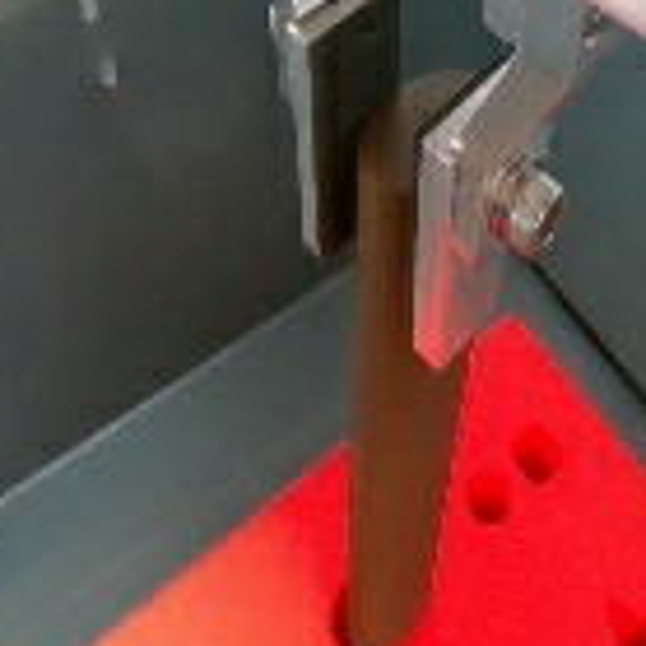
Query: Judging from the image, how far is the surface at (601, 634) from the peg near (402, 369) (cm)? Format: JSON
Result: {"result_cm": 13.2}
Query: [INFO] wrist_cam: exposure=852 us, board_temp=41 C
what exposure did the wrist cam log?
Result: 852 us
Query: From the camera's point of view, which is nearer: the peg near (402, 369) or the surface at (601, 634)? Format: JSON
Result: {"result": "peg near (402, 369)"}
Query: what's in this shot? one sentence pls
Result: Two metal gripper fingers are on either side of an upright brown rod, over a bright red surface with holes in it, with dark grey walls behind.
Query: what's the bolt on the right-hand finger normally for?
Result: Fastening parts together
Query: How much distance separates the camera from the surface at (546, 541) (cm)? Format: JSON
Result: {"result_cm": 25.9}
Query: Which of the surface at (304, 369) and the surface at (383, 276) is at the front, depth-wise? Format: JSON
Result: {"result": "surface at (383, 276)"}
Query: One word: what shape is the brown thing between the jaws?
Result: Cylinder
